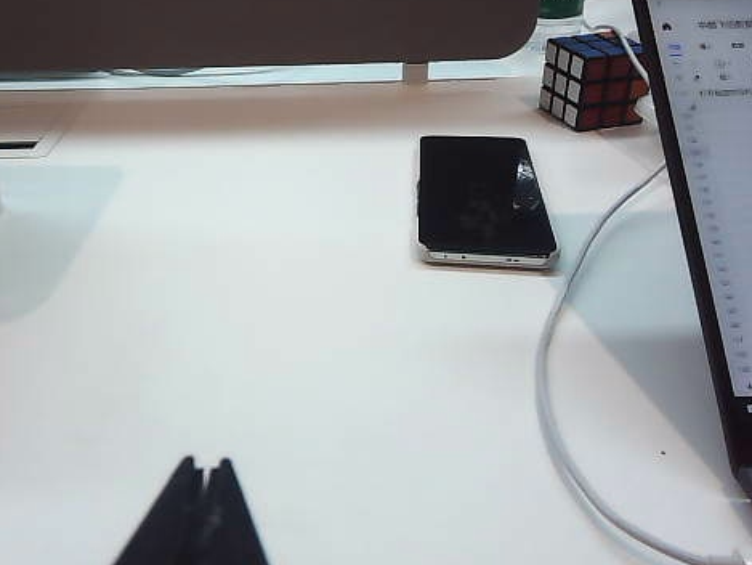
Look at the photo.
### In a copy of this image mirrored left-to-right, is the laptop to the left or right of the black phone?
left

### If this photo were flipped top-to-bottom, would the black phone appear to the right or left of the laptop?
left

### If a second camera were placed far out along the first camera's view direction, facing back at it, which object would it see as more distant, the black phone or the laptop?
the laptop

### Is the sign of range_to(the laptop) minus range_to(the black phone) positive or negative?
negative

